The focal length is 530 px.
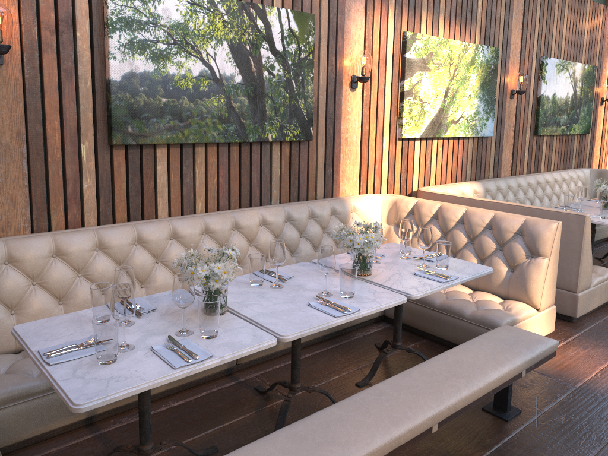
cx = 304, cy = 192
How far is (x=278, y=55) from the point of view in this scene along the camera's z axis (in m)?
3.96

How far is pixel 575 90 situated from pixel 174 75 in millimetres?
6102

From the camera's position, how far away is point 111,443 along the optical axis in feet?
8.17

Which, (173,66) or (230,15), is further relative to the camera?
(230,15)

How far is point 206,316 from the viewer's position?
205cm

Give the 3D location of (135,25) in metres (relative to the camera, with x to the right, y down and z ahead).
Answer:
(-1.04, -1.03, 3.23)

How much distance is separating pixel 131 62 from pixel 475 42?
12.9ft

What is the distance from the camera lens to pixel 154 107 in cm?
338

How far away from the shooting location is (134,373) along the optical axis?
1.79 m

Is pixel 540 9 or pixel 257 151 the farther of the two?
pixel 540 9

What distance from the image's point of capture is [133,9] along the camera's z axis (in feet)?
10.5

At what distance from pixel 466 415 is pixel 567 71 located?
582 centimetres

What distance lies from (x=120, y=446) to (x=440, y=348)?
85.0 inches

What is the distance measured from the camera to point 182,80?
11.4 ft

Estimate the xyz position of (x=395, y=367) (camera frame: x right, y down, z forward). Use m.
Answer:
(0.58, 1.10, 3.30)

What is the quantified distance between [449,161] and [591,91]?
3.50m

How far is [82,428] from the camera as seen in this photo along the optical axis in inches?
102

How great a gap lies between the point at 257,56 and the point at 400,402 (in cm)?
261

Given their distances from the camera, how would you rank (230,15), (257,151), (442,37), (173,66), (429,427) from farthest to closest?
(442,37), (257,151), (230,15), (173,66), (429,427)

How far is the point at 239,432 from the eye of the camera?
2594mm

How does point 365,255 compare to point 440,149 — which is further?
point 440,149

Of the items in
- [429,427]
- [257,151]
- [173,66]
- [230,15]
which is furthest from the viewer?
[257,151]

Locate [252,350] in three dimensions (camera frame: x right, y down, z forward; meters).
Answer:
(-0.20, 0.61, 2.01)
